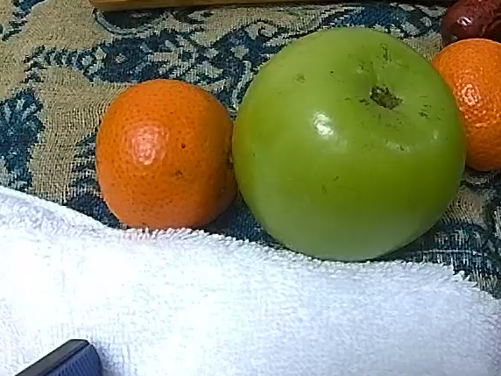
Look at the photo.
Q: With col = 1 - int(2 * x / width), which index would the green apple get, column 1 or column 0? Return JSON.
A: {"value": "column 0"}
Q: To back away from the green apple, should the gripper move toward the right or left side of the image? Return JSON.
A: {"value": "left"}
